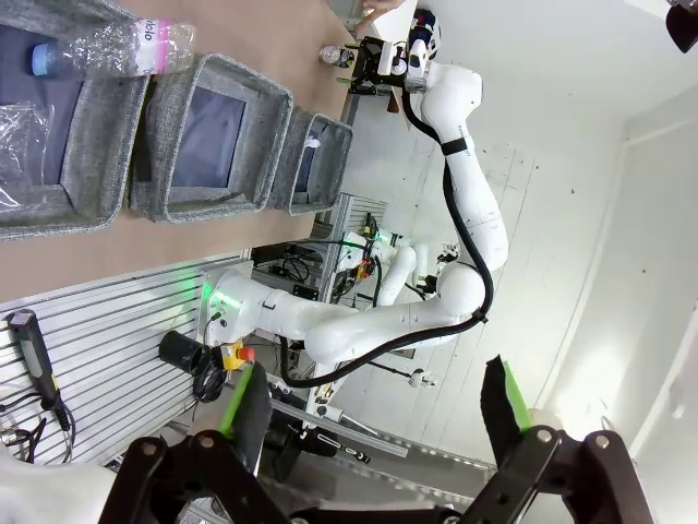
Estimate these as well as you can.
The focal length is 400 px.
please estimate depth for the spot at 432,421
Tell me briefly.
The depth of the spot at 432,421 is 13.2 feet.
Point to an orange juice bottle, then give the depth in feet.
The camera can't see the orange juice bottle from here.
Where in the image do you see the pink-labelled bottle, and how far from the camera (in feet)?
121,45, 0.9 feet
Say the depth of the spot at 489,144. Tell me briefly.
From the lens, the spot at 489,144 is about 11.0 feet away.
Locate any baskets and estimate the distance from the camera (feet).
263,143, 2.2 feet
